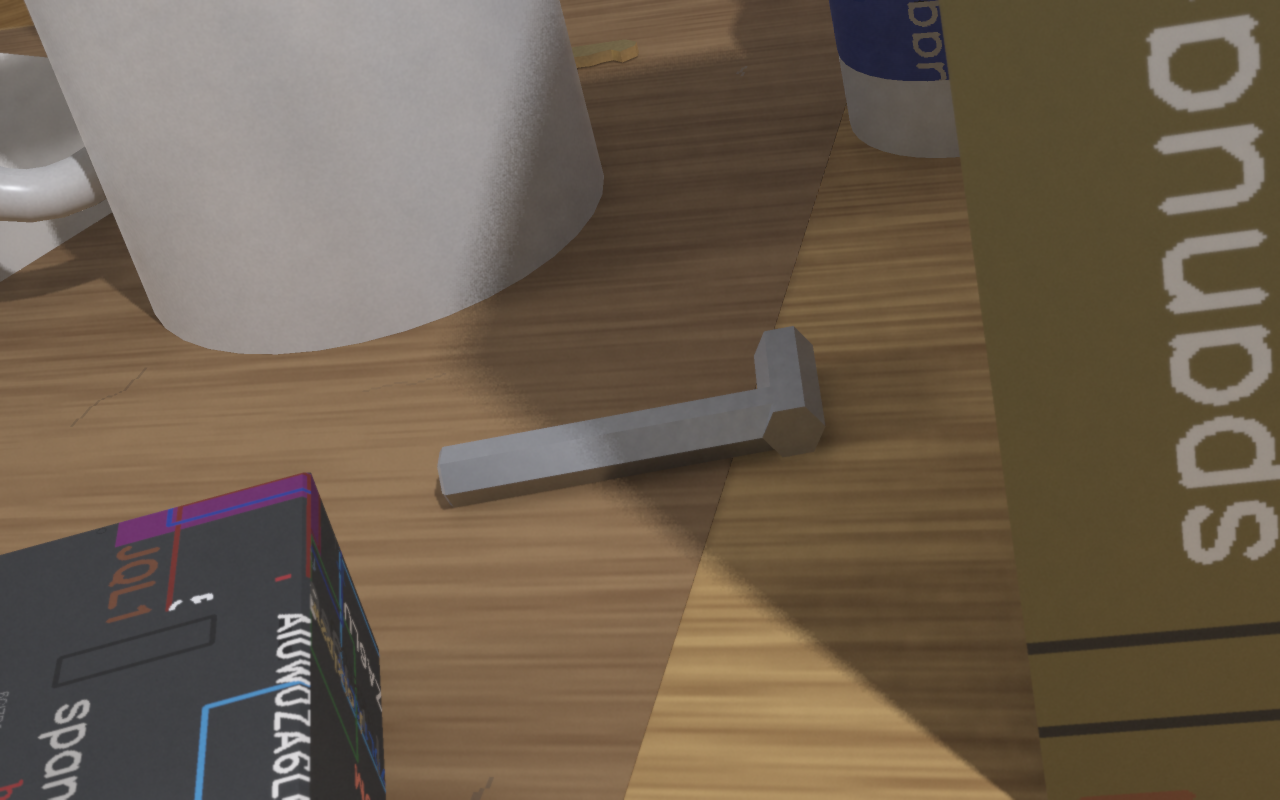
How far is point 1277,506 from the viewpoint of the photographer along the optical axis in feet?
0.532

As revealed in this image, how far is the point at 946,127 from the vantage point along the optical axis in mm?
319

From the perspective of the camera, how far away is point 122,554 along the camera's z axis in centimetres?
21.3

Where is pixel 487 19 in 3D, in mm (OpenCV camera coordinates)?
(-25, -63, 299)

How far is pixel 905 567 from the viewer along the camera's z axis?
0.229m

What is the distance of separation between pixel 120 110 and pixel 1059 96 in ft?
0.640

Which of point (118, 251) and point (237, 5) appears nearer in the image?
point (237, 5)

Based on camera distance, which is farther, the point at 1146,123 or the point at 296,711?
the point at 296,711

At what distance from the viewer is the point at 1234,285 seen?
15.0 cm

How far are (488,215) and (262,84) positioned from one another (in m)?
0.045

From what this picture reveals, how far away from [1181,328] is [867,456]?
3.91 inches

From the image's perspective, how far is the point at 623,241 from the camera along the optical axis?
32.2 centimetres

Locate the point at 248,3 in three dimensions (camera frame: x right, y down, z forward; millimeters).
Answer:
(-60, -61, 279)

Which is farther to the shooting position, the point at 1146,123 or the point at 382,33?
the point at 382,33

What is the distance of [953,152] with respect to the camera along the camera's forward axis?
1.053 feet

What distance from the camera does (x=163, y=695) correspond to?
0.619ft

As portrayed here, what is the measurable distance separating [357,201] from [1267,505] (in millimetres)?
175
